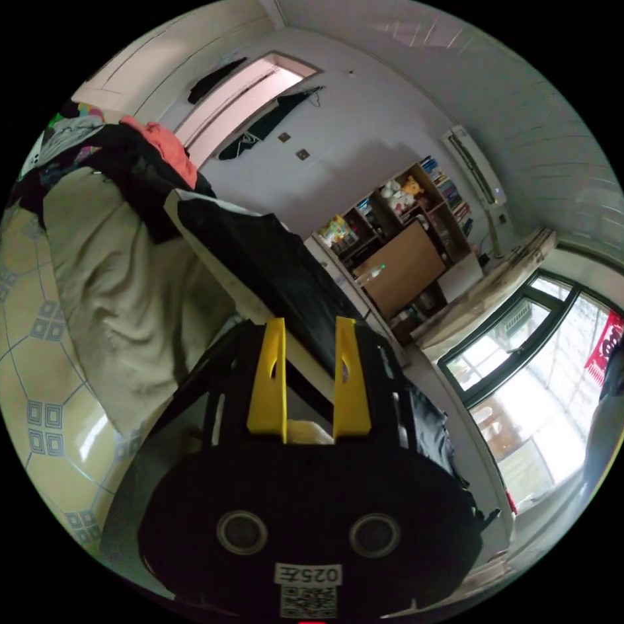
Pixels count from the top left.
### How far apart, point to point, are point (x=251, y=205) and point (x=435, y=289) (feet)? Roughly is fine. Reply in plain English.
Looks like 7 feet.

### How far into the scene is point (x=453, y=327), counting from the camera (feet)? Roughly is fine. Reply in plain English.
Approximately 5 feet.

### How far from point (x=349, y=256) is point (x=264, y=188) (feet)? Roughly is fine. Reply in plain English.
Somewhere around 4 feet.

